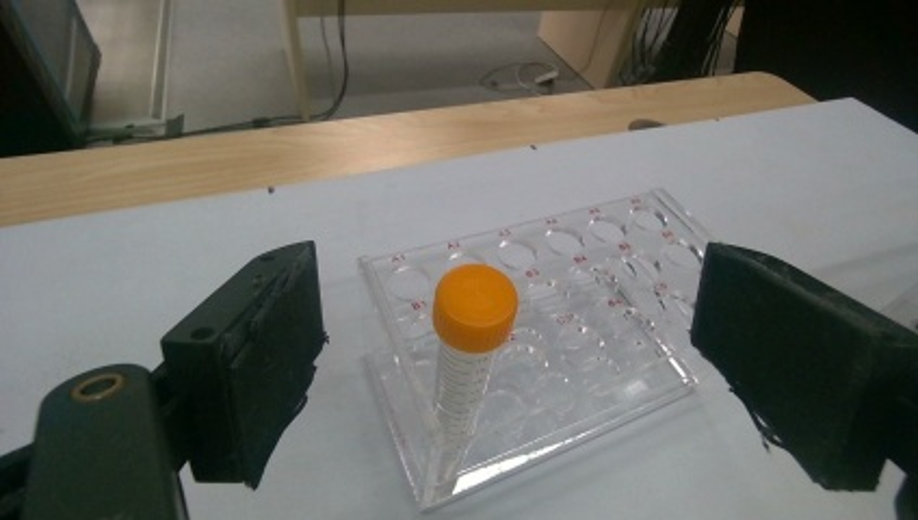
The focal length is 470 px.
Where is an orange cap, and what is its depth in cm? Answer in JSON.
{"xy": [477, 302], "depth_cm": 11.5}
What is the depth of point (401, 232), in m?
0.298
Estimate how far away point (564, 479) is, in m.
0.207
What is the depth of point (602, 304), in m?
0.185
